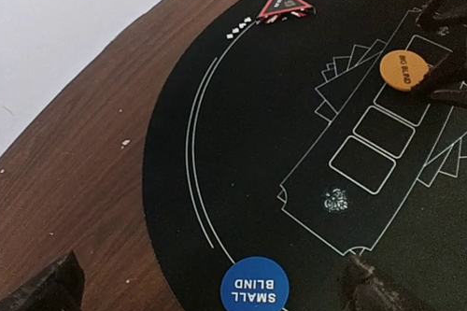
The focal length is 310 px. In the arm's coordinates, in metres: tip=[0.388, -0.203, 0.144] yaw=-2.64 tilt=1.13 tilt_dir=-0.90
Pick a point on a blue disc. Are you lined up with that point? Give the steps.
Blue disc: at (253, 291)
Where the gripper would land if it went straight down: (272, 302)
Error right in the image ≈ -0.013 m
Error up in the image ≈ 0.008 m
Image right, in the arm's axes = (cos(yaw), sin(yaw)) = (cos(-2.64), sin(-2.64)) = (-0.877, -0.481)
Image up, in the arm's axes = (-sin(yaw), cos(yaw)) = (0.481, -0.877)
Move = error right · image right + error up · image up = -0.013 · (-0.877, -0.481) + 0.008 · (0.481, -0.877) = (0.015, -0.001) m
Goal = tip + move = (0.388, -0.203) + (0.015, -0.001) = (0.403, -0.204) m
Length of the move = √(0.015² + (-0.001)²) = 0.015 m
Lined up (within 0.02 m)? 0.015 < 0.02, so yes
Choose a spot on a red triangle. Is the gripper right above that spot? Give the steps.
Red triangle: at (276, 7)
Where the gripper would land if it went straight down: (272, 302)
Error right in the image ≈ 0.044 m
Error up in the image ≈ 0.299 m
Image right, in the arm's axes = (cos(yaw), sin(yaw)) = (cos(-2.64), sin(-2.64)) = (-0.877, -0.481)
Image up, in the arm's axes = (-sin(yaw), cos(yaw)) = (0.481, -0.877)
Move = error right · image right + error up · image up = 0.044 · (-0.877, -0.481) + 0.299 · (0.481, -0.877) = (0.105, -0.283) m
Goal = tip + move = (0.388, -0.203) + (0.105, -0.283) = (0.493, -0.486) m
Length of the move = √(0.105² + (-0.283)²) = 0.302 m
Lined up (within 0.02 m)? 0.302 ≥ 0.02, so no
